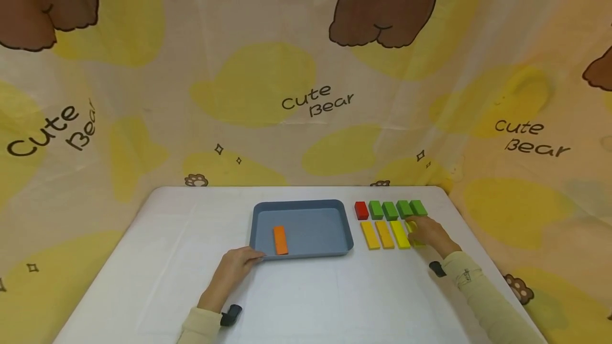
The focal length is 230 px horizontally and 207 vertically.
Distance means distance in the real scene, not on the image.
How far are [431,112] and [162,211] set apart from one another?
0.846m

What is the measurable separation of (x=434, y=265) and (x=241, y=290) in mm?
470

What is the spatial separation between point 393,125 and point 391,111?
48 mm

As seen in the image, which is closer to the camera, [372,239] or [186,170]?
[372,239]

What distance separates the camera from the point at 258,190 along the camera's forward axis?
2.501 feet

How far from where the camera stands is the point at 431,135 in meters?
0.687

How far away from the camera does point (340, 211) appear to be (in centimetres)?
71.5

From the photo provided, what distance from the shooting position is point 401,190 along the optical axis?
802mm

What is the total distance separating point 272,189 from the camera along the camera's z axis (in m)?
0.779

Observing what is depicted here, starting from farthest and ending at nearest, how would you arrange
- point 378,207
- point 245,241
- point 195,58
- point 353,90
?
point 378,207, point 245,241, point 353,90, point 195,58

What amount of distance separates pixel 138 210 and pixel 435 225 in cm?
84.8

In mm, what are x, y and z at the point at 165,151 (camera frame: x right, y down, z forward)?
(-418, -65, 655)

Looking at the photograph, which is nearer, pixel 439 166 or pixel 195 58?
pixel 195 58

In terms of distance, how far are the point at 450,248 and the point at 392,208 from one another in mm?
227

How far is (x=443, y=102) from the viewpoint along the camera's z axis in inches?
24.21

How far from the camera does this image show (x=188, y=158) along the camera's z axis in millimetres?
687

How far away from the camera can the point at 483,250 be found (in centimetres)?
63.6

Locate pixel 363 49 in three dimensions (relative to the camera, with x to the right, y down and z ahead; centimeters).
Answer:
(11.7, -29.7, 49.3)

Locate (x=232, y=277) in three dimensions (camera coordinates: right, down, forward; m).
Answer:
(-0.160, 0.245, 0.470)

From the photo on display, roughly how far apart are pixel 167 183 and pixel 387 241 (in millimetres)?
716

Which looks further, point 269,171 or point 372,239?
point 269,171

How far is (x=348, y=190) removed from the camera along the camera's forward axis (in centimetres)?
81.3

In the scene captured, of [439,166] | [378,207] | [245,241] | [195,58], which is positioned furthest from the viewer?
[439,166]
